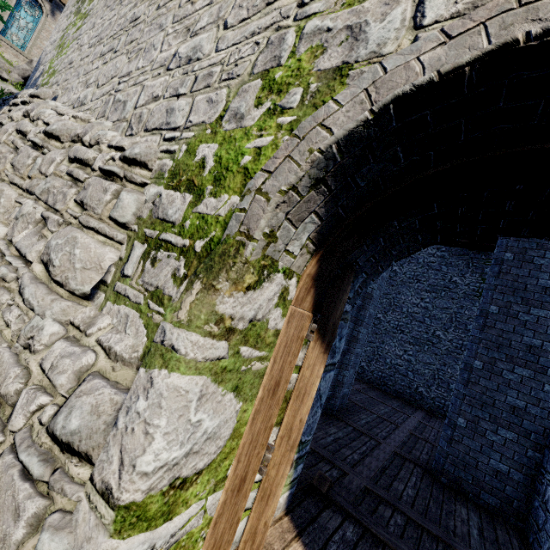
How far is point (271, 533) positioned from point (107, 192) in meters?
3.82

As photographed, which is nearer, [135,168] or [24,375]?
[24,375]

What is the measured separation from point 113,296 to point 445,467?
8495 mm

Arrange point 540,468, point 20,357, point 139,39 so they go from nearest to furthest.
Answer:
point 20,357 → point 139,39 → point 540,468

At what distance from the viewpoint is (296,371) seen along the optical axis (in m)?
2.55

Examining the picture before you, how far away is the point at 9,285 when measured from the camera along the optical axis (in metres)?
2.95

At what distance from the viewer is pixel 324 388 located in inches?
125

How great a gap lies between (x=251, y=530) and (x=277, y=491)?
1.26 feet

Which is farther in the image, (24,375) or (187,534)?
(24,375)

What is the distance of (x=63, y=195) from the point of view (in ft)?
10.9

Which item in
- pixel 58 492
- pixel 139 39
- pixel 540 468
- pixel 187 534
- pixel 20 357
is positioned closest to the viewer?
pixel 58 492

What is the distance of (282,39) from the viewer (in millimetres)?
2303

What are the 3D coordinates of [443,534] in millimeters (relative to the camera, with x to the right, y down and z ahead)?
(2852, 4376, 4645)

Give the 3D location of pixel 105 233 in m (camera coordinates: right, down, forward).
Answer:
(-1.69, -0.42, 2.74)

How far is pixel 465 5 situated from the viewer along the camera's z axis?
1.48m

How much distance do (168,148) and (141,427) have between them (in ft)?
8.36

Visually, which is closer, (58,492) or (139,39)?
(58,492)

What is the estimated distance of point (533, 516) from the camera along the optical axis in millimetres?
5621

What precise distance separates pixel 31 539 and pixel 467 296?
19.4 meters

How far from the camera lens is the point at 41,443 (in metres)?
1.83

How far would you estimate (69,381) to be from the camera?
2.04m

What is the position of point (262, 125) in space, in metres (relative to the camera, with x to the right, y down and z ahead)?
(-0.10, -1.15, 2.12)

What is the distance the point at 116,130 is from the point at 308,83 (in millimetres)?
3136
